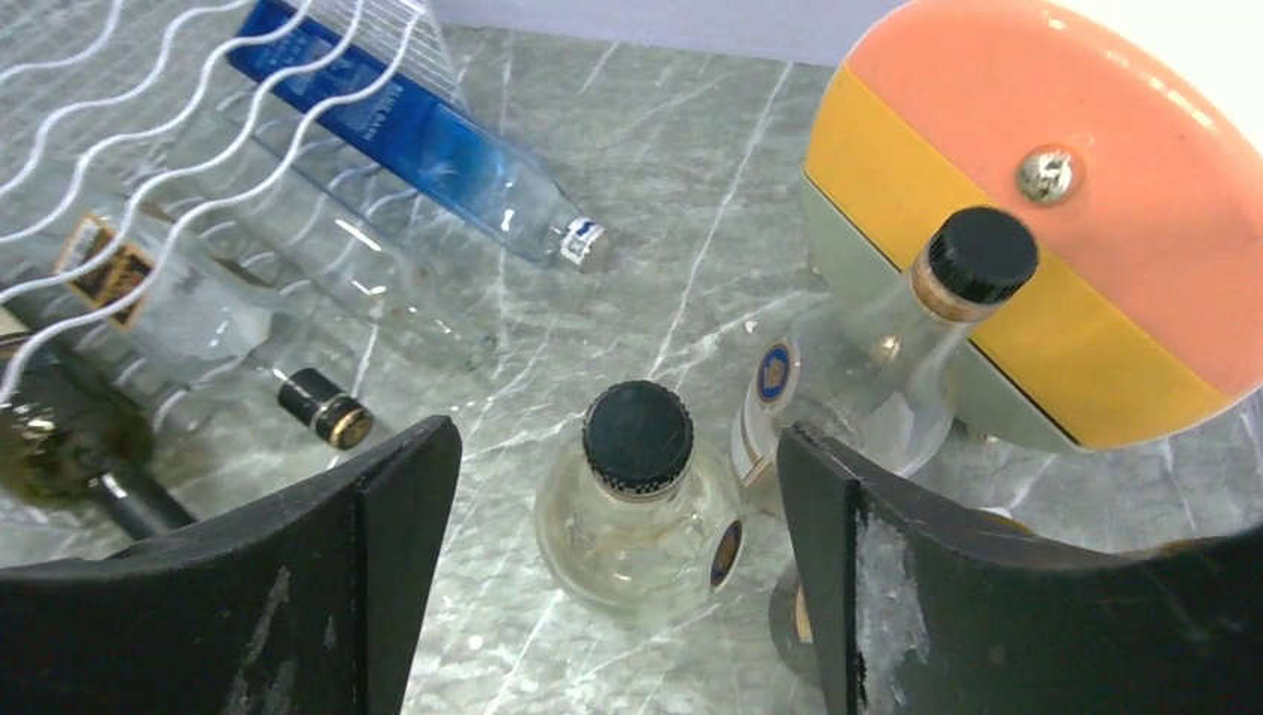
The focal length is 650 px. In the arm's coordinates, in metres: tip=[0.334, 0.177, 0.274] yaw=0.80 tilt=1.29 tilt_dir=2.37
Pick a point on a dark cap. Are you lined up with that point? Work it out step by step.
Dark cap: pixel (980, 252)
Spot straight below the gripper: (620, 454)
Offset right in the image ≈ 0.101 m
Offset up in the image ≈ 0.058 m
Image right, in the arm's axes = (cos(yaw), sin(yaw)) = (cos(0.80), sin(0.80)) = (0.697, 0.717)
Image up, in the arm's axes = (-sin(yaw), cos(yaw)) = (-0.717, 0.697)
Move = offset right * image right + offset up * image up = 0.101 * (0.697, 0.717) + 0.058 * (-0.717, 0.697) = (0.029, 0.113) m
Target = tip + move = (0.334, 0.177) + (0.029, 0.113) = (0.363, 0.290) m
Length of the move = sqrt(0.029^2 + 0.113^2) = 0.117 m
Lined up (within 0.02 m)? 0.117 >= 0.02, so no
